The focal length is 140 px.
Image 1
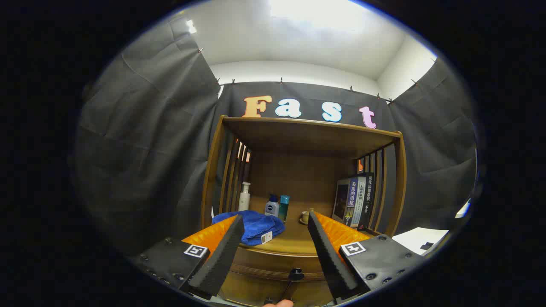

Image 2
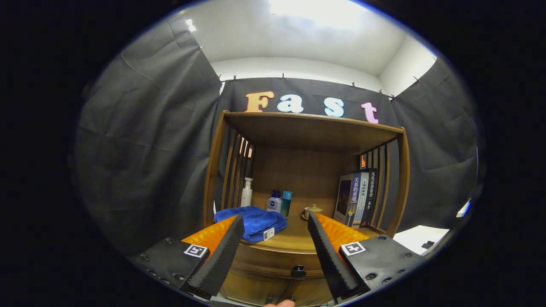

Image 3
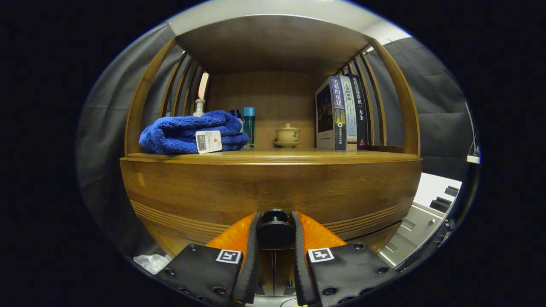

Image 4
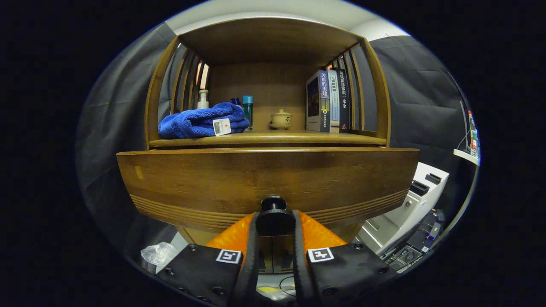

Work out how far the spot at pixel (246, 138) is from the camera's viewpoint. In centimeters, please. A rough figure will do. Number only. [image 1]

58

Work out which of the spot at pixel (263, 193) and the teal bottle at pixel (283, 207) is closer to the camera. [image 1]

teal bottle at pixel (283, 207)

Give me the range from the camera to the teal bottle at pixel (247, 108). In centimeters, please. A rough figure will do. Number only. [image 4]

53

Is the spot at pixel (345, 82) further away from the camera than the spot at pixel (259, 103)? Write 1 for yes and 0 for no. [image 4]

0

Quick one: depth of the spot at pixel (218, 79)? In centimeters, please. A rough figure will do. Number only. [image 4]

56

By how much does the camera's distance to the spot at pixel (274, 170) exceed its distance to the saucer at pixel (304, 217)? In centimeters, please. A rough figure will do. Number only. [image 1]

15

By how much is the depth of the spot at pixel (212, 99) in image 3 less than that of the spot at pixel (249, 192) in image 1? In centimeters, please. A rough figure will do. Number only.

18

